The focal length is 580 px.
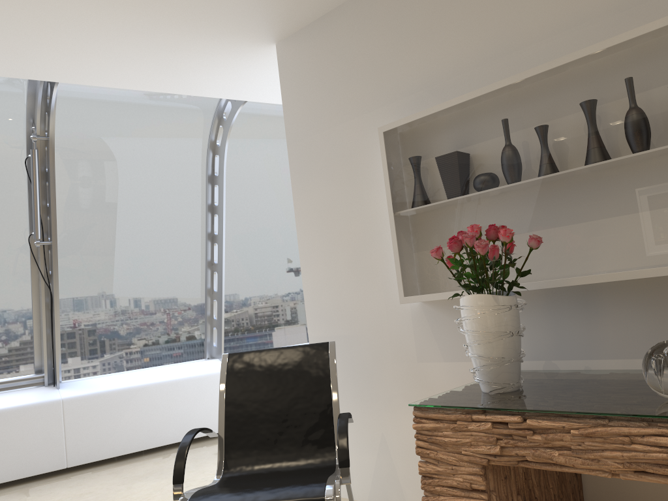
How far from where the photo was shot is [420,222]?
2838mm

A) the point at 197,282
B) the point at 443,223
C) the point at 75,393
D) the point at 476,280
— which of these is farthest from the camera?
the point at 197,282

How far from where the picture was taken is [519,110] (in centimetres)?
247

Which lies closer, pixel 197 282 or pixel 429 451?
pixel 429 451

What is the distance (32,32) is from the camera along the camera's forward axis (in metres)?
3.33

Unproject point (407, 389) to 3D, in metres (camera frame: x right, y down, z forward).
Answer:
(0.40, 0.75, 3.12)

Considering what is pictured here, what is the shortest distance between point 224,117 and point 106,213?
143 cm

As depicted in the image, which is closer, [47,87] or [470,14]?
[470,14]

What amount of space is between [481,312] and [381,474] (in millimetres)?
1529

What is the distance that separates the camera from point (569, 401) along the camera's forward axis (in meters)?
1.87

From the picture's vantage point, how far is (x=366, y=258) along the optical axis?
3309mm

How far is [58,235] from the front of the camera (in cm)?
519

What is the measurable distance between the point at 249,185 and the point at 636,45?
4.47 m

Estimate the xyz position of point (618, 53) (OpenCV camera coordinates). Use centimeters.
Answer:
(108, -75, 219)

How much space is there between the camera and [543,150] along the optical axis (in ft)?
7.88

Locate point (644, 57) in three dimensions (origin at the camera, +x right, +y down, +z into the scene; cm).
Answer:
(114, -71, 213)

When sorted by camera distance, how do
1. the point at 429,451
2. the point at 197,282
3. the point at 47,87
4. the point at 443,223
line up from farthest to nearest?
the point at 197,282, the point at 47,87, the point at 443,223, the point at 429,451

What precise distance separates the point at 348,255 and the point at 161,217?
2905 mm

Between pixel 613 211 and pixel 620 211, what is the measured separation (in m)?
0.02

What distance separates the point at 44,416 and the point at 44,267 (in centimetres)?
128

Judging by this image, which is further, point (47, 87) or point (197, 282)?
point (197, 282)

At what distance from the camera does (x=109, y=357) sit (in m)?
5.60

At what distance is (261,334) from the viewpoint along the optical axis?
21.2 feet
